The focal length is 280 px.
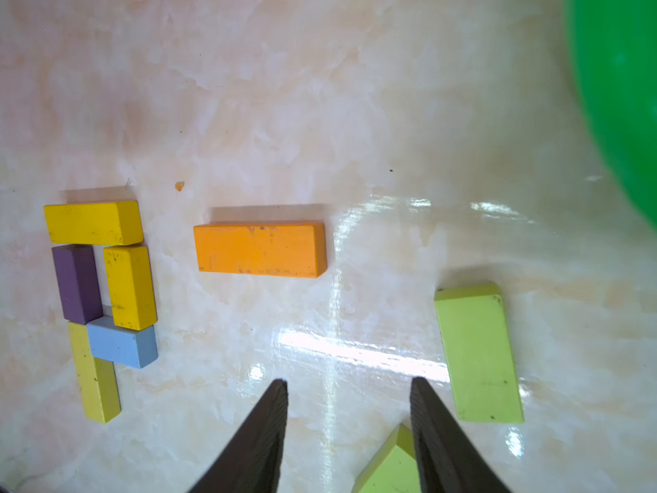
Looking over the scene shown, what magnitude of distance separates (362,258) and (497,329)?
7.4cm

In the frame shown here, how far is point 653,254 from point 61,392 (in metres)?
0.49

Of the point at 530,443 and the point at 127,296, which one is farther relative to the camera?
the point at 127,296

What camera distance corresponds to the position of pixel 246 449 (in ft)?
0.22

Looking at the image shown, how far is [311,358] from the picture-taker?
18.6 centimetres

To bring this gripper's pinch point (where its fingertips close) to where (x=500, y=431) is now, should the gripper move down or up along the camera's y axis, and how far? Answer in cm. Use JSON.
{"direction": "down", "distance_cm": 4.6}

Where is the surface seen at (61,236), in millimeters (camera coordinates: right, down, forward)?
(-220, -8, 241)

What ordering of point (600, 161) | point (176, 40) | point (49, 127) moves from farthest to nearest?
point (49, 127) → point (176, 40) → point (600, 161)

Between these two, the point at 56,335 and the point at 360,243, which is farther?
the point at 56,335

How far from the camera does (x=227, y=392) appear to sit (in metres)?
0.22

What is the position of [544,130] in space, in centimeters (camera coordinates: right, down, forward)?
(9.7, -4.8, 11.8)

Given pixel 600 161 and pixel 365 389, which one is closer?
pixel 600 161

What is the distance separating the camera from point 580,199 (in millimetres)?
117

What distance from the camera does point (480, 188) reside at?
13.1cm

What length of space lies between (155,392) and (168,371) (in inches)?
1.25

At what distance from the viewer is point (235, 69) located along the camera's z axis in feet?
0.56

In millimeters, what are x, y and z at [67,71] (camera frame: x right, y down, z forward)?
(-205, -129, 227)

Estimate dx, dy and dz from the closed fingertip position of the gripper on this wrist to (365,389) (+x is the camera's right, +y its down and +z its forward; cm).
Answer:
(1.8, 3.5, 7.8)

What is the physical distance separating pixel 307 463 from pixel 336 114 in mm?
220

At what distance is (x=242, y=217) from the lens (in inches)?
7.33

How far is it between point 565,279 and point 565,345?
31mm

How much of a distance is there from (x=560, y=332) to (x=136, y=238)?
280mm

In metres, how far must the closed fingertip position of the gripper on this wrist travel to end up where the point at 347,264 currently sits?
0.08

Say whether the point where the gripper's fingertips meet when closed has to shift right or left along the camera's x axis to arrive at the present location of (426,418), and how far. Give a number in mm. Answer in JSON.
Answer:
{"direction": "right", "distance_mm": 23}

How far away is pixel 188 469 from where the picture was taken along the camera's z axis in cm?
25.6

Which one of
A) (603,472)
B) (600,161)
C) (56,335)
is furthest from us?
(56,335)

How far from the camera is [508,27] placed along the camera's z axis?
0.381 feet
